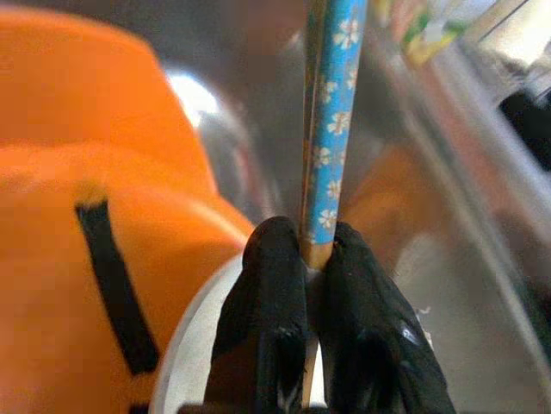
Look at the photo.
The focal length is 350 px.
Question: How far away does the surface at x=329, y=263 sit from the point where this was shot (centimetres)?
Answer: 7.8

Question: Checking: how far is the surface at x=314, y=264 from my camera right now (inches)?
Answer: 3.1

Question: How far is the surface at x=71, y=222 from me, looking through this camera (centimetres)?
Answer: 16.8

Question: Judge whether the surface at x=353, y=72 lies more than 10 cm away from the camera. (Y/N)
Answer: N

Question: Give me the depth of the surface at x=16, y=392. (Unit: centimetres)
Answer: 13.5

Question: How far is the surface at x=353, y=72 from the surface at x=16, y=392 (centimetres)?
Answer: 16.6

